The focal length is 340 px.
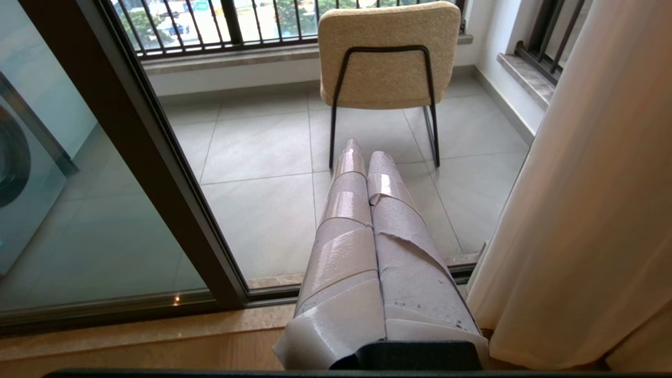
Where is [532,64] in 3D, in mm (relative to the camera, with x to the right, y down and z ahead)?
(1051, -711, 1792)

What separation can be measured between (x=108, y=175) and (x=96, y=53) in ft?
0.97

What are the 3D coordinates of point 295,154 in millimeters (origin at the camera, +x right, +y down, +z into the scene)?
(-211, -231, 1848)

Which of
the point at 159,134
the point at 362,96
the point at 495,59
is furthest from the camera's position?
the point at 495,59

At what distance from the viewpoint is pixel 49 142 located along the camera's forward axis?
67.8 centimetres

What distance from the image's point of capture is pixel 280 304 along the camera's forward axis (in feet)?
4.06

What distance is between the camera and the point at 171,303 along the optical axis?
118.5 cm

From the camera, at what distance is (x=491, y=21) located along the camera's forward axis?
2.04 m

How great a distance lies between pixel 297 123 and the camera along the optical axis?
6.660 feet

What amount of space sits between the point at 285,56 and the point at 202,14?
529 millimetres

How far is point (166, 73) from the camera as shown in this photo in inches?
83.29

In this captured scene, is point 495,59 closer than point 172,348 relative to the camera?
No

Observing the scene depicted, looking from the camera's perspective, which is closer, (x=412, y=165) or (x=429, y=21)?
(x=429, y=21)

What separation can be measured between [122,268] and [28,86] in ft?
1.99

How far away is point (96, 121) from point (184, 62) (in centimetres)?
166.6

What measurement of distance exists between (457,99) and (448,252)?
3.789ft

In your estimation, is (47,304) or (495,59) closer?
(47,304)

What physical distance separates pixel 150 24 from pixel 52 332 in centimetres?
170.6

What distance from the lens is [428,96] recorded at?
4.880 feet

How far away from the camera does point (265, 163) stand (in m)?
1.81

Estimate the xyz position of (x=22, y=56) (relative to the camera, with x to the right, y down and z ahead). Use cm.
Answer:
(-51.2, -23.2, 55.7)

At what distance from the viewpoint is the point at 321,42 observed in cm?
128.6

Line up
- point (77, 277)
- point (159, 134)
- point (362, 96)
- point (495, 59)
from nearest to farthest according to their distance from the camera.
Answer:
point (159, 134)
point (77, 277)
point (362, 96)
point (495, 59)
